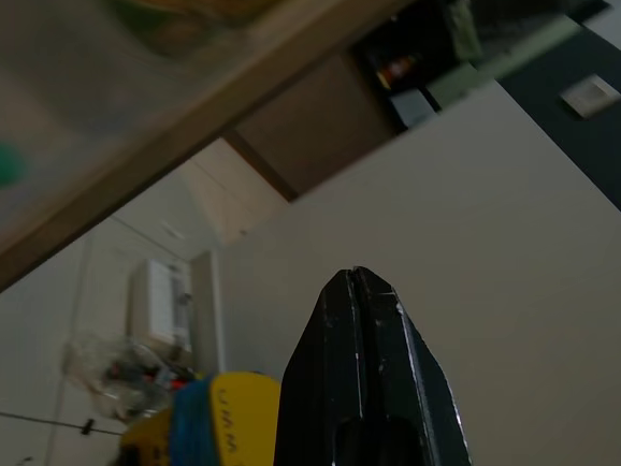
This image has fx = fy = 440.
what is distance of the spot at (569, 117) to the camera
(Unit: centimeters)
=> Maybe 101.3 cm.
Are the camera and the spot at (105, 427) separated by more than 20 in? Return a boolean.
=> True
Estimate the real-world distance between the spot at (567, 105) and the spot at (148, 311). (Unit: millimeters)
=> Estimated: 1136 mm.
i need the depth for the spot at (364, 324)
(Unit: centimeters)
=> It's roughly 8.5 cm from the lens.
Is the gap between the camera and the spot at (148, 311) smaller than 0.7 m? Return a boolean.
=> False
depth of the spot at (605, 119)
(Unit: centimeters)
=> Somewhere near 96.2 cm.
